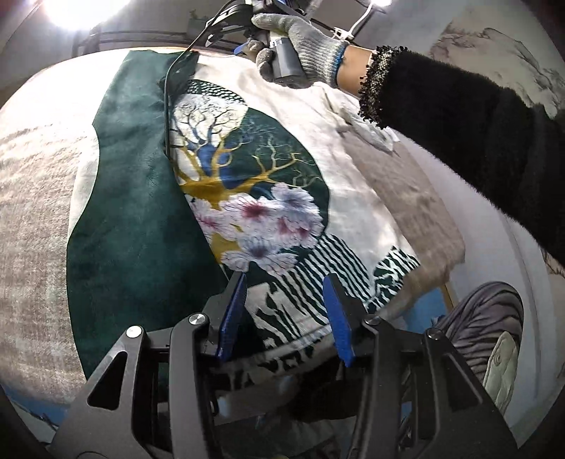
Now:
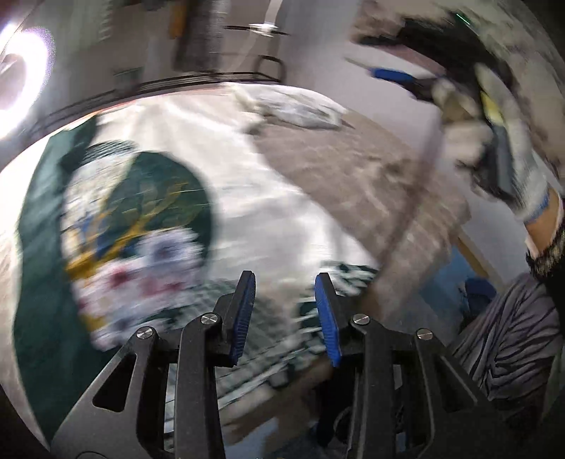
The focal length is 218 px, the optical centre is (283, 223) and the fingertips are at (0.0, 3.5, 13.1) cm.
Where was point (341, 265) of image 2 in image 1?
[400, 252]
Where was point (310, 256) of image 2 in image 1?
[383, 241]
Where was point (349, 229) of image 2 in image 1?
[403, 232]
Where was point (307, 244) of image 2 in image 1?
[381, 233]
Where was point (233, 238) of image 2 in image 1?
[338, 211]
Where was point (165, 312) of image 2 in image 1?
[297, 249]
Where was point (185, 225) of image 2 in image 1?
[302, 187]
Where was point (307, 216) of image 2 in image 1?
[381, 214]
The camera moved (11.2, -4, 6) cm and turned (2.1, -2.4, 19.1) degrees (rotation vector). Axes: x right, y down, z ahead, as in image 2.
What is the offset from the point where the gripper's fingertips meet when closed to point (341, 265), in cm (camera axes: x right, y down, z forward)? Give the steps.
Same point in image 1: (400, 252)
Lens distortion: too large to triangulate
Depth ≈ 16.9 cm
Right of the camera ≈ 4.7 cm
Down from the camera ≈ 3.4 cm
Offset = (right, down, depth) − fingertips = (4.7, 3.4, 16.9) − (0.0, 3.5, 13.1) = (4.7, -0.1, 3.8) cm
If I closed now, would that point be between the fingertips? no
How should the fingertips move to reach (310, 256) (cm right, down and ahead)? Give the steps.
Same point in image 1: (383, 241)
Lens distortion: too large to triangulate
Depth ≈ 18.2 cm
Right of the camera = (x − centre x) × depth / focal length = (310 − 283) × 18.2 / 218 = 2.3 cm
Down from the camera = (y − centre y) × depth / focal length = (256 − 223) × 18.2 / 218 = 2.8 cm
Offset = (right, down, depth) − fingertips = (2.3, 2.8, 18.2) − (0.0, 3.5, 13.1) = (2.3, -0.7, 5.1) cm
If I closed now, would that point be between the fingertips? no
